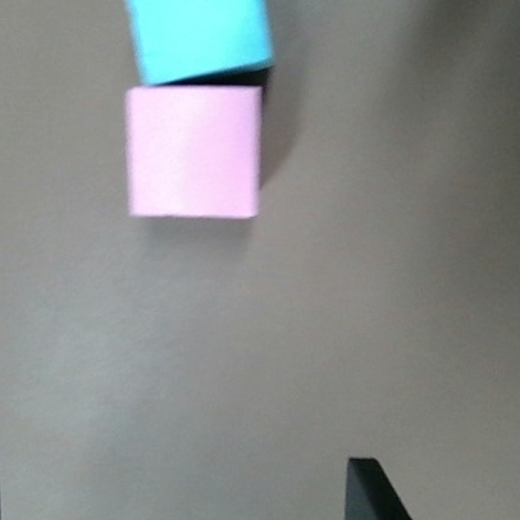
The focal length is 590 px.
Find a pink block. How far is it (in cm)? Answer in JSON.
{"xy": [195, 151], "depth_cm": 27.6}
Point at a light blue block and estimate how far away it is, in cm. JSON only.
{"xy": [195, 0], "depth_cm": 26.2}
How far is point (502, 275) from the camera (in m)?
0.338
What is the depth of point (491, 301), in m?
0.343
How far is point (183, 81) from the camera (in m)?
0.281
